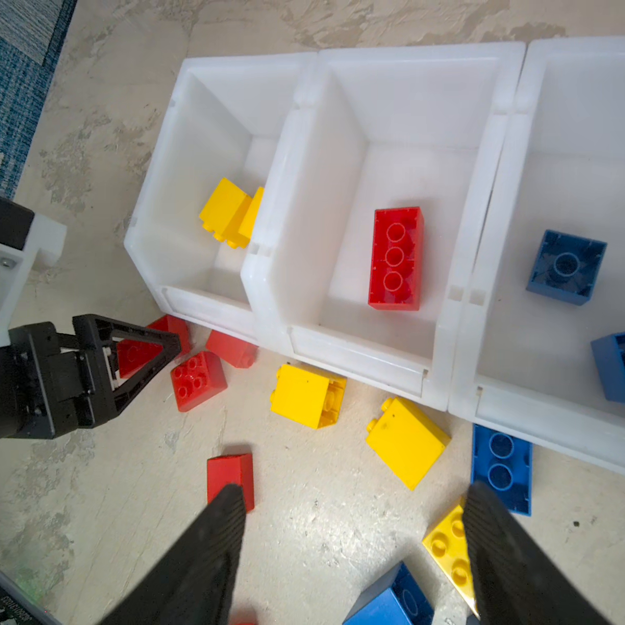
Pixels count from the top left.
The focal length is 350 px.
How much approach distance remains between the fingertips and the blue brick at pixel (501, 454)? About 8.5 centimetres along the axis.
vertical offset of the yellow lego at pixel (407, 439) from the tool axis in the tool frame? In the end effector's frame, the vertical correction needed to align with the yellow lego at pixel (407, 439) is 7.0 centimetres down.
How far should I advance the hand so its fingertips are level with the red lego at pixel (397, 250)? About 16.8 centimetres along the axis.
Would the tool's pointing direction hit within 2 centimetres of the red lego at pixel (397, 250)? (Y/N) N.
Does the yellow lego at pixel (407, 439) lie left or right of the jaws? right
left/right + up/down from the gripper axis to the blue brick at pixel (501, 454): In the end effector's frame, pointing the fingers straight at the blue brick at pixel (501, 454) calls for a shift of 8.4 centimetres to the right and 7.2 centimetres down.
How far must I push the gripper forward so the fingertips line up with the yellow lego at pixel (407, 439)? Roughly 9.3 centimetres.
